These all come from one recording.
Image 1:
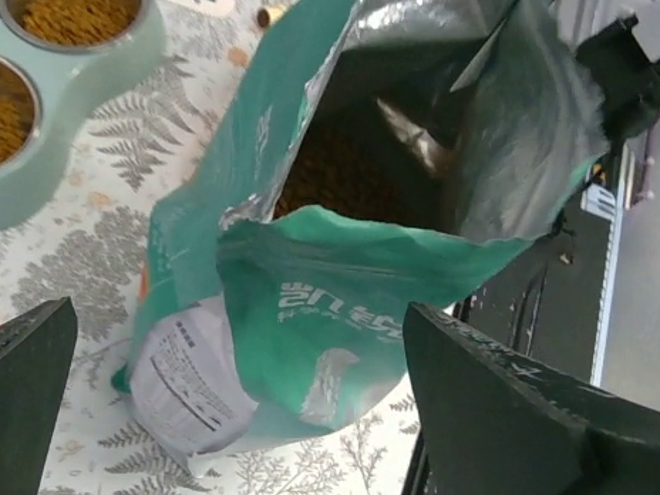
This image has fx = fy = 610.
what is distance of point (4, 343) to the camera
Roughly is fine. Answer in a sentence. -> Its depth is about 0.11 meters.
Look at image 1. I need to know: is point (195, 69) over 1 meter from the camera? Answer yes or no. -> No
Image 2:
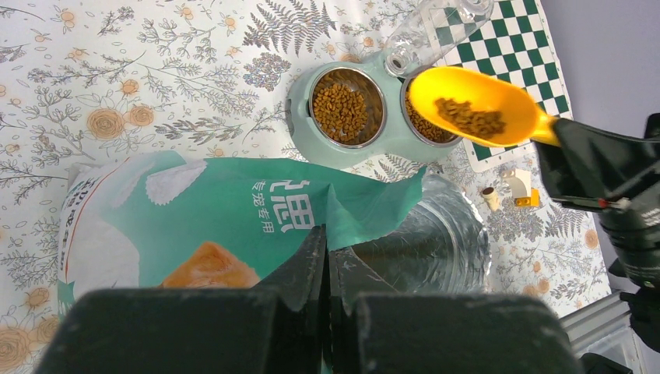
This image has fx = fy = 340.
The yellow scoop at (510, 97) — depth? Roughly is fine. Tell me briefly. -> Looks like 0.31 meters.
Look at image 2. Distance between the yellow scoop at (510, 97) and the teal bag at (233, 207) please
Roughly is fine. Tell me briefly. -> 0.27 meters or so.
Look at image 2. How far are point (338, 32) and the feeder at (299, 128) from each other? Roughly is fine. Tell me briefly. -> About 0.19 meters apart.
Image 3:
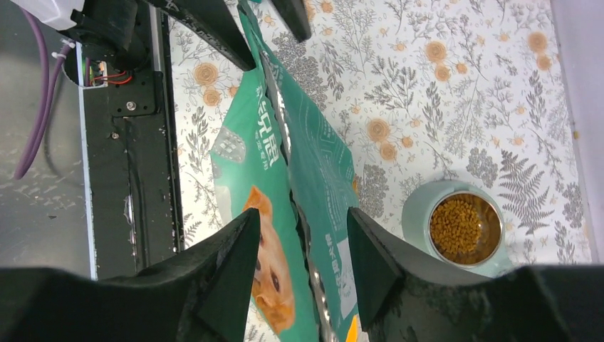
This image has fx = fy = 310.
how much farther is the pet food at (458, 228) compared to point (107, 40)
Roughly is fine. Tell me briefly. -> Close to 0.12 meters.
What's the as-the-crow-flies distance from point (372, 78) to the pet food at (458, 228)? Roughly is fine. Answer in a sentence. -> The distance is about 0.29 meters.
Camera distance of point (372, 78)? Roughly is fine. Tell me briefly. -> Roughly 0.54 meters.
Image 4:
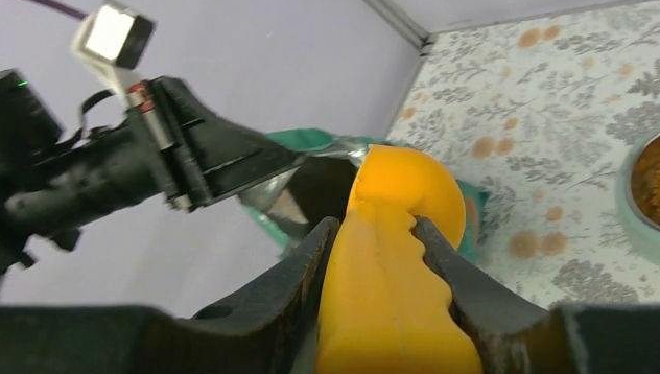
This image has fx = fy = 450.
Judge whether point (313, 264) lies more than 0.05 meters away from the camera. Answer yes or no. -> Yes
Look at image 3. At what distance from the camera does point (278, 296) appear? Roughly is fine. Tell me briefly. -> Estimated at 0.23 meters.
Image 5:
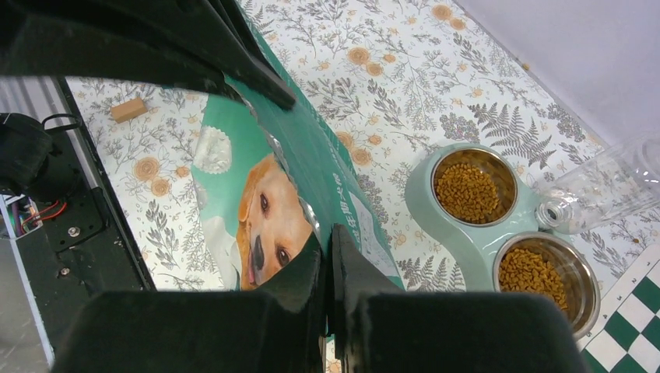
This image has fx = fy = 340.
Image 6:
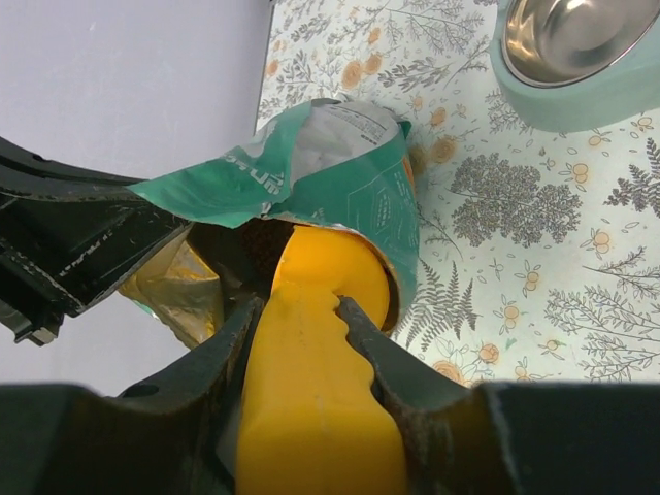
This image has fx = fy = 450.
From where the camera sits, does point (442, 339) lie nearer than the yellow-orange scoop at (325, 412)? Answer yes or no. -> No
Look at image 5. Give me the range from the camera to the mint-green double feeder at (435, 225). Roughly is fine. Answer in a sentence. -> It's about 0.47 meters away.
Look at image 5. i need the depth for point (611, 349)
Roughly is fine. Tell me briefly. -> Around 0.44 meters.
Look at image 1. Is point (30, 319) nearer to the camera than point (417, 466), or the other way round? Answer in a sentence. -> Point (30, 319) is closest.
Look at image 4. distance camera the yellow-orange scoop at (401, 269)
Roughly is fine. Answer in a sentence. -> It's about 0.09 meters away.
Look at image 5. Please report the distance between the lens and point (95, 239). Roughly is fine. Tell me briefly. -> Roughly 0.47 meters from the viewpoint.
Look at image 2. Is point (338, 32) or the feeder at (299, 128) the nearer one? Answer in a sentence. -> Pretty sure it's the feeder at (299, 128).
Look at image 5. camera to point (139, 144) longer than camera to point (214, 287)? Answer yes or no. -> Yes
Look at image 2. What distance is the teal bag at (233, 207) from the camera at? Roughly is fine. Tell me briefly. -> About 0.20 meters.
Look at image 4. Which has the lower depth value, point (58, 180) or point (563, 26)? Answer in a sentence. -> Point (58, 180) is nearer.
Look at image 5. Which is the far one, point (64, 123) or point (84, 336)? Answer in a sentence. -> Point (64, 123) lies farther out.
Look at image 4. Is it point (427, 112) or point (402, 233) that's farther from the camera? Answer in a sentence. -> I think point (427, 112).
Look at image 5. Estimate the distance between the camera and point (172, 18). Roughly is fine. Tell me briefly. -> 0.11 meters.
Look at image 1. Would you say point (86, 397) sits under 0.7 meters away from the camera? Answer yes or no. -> Yes
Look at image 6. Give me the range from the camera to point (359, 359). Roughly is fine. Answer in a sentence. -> I'd say 0.09 meters.
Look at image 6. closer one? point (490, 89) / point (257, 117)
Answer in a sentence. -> Point (490, 89) is nearer the lens.
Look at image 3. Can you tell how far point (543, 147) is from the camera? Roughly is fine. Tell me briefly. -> Maybe 0.56 meters.
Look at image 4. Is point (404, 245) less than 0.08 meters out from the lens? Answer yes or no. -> No
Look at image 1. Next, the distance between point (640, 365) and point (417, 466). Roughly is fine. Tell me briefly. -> Estimated: 0.24 meters.
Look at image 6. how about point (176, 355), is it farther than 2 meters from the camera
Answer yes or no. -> No
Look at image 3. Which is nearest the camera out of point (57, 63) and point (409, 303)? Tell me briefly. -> Point (409, 303), I think.
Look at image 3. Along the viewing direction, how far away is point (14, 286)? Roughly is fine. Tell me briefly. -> 0.03 meters from the camera.
